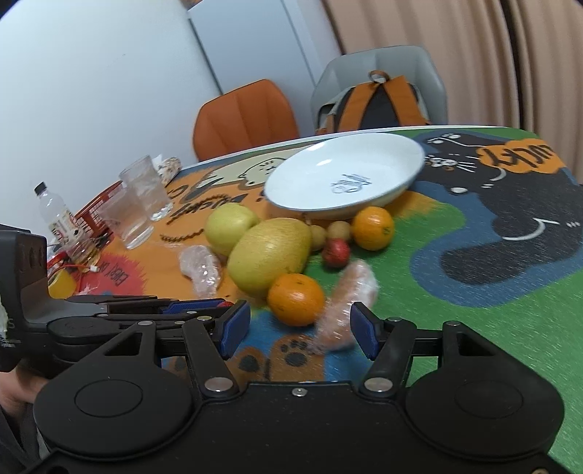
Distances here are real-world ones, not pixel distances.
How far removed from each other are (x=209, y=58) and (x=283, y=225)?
130.5cm

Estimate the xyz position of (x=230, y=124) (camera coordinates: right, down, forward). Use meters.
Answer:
(-0.313, -0.529, 1.138)

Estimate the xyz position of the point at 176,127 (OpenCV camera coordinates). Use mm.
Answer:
(-539, -495, 1038)

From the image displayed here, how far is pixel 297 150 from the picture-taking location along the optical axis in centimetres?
54.1

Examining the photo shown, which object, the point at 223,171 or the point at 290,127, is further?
the point at 290,127

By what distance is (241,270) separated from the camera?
223mm

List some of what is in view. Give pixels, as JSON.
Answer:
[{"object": "bottle", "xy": [55, 215]}, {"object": "red basket", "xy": [94, 206]}]

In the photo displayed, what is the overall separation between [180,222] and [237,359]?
1.077ft

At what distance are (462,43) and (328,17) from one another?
0.749 m

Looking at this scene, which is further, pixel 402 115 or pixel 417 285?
pixel 402 115

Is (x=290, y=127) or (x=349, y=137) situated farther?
(x=290, y=127)

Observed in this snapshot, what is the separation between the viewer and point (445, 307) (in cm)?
17.8

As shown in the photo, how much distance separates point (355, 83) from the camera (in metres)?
0.801

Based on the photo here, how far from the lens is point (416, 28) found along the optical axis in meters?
0.989

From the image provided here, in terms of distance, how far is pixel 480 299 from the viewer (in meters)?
0.169

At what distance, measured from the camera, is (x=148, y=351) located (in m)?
0.068

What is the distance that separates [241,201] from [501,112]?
1502mm

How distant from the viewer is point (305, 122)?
1160 mm
